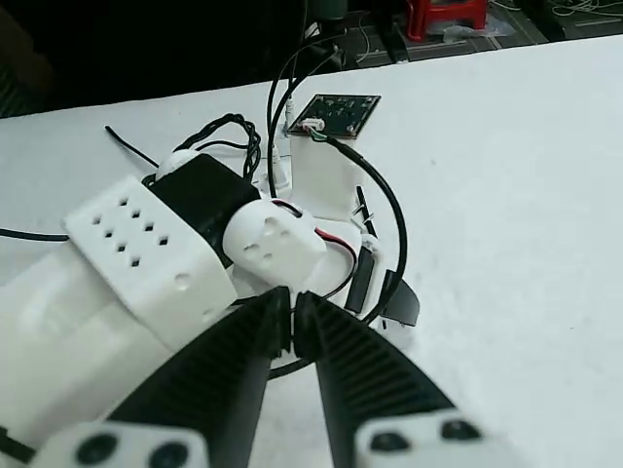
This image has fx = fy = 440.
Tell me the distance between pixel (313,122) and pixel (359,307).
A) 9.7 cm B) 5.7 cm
A
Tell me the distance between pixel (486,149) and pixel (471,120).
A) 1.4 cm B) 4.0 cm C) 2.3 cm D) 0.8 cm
B
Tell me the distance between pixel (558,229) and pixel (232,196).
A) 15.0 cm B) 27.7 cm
B
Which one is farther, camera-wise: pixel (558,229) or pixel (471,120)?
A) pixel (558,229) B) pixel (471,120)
B
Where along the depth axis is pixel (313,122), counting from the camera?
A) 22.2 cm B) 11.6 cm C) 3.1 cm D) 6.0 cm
A
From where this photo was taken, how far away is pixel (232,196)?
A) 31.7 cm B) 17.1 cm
B
